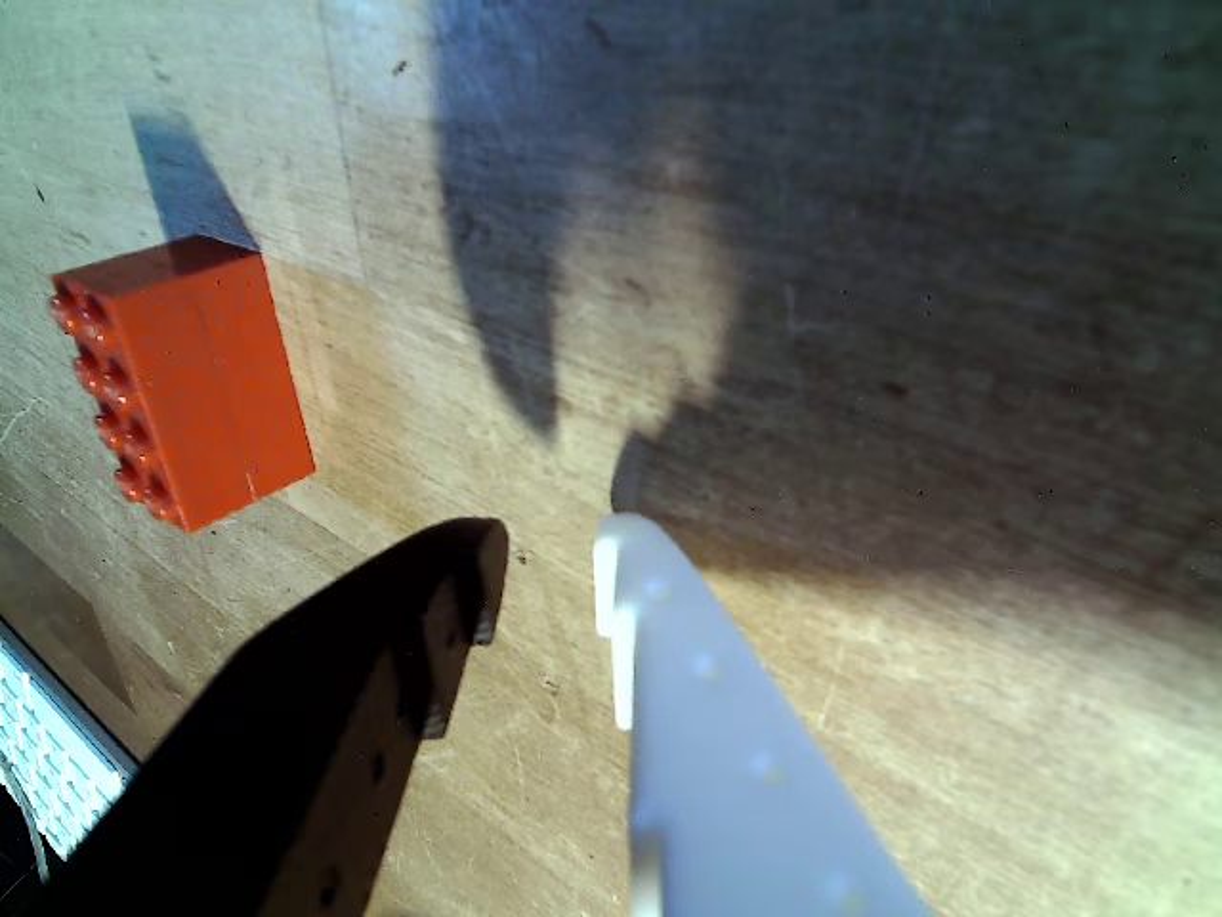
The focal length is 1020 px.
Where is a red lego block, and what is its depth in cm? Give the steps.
Pixel: (182, 384)
Edges: (145, 249), (233, 512)
Span in pixels = sqrt((233 - 145)^2 + (512 - 249)^2) = 277 px
Actual span: about 4.2 cm
Distance from the camera = focal length * actual span / span in pixels = 1020 * 4.2 / 277 = 15.5 cm
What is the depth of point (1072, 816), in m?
0.10
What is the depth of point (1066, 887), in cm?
10.5
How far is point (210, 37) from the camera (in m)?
0.13
